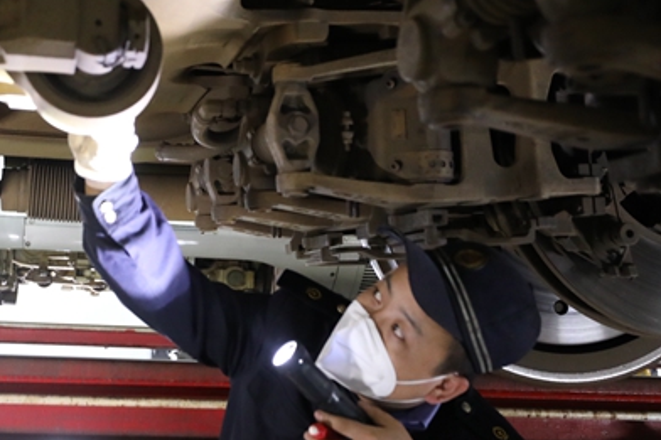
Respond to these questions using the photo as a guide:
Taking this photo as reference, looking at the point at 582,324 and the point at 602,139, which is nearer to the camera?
the point at 602,139

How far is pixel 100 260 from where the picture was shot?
1612mm

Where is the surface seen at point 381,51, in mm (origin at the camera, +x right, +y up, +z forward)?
(107, 382, 1930)

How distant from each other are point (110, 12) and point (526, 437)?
2566 millimetres

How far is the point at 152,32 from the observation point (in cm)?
125

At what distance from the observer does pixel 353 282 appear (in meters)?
5.29

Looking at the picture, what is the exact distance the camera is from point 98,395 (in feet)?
9.16

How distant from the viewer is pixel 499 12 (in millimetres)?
1035

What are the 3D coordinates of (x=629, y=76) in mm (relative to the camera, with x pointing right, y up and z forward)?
(331, 163, 1028)

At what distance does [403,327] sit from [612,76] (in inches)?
29.6

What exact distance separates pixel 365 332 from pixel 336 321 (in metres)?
0.22

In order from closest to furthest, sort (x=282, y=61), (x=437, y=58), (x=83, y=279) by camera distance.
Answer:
1. (x=437, y=58)
2. (x=282, y=61)
3. (x=83, y=279)

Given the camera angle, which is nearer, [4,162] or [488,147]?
[488,147]

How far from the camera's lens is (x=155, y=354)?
28.3 feet

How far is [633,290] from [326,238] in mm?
1118

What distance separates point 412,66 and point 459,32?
71 mm

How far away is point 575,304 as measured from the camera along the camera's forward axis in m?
2.52

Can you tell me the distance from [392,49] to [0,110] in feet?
3.96

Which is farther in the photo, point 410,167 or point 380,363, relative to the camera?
point 410,167

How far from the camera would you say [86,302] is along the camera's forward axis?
33.8 ft

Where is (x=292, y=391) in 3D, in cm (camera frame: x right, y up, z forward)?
(-8, -34, 166)

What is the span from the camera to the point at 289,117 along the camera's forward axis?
2091 mm

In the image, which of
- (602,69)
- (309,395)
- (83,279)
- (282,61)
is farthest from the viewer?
(83,279)
